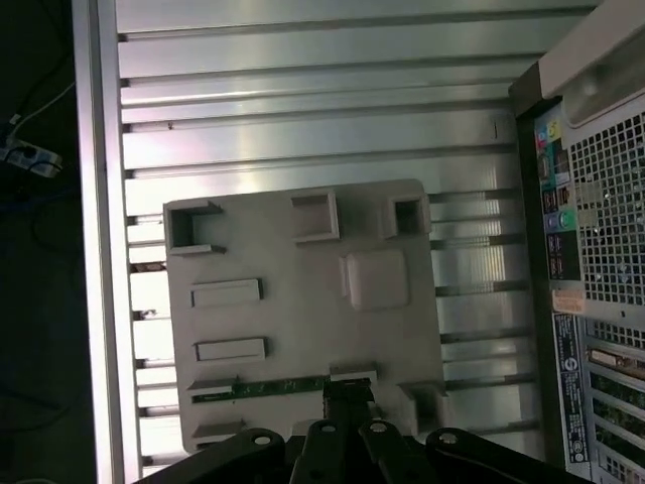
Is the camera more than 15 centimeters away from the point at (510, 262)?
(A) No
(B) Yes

B

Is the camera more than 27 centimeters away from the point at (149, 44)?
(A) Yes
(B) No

A

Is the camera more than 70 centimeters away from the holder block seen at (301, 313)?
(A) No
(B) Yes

A

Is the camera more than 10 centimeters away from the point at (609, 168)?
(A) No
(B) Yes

B

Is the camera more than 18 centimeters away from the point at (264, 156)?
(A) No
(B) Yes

B

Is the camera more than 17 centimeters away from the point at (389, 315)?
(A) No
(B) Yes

B

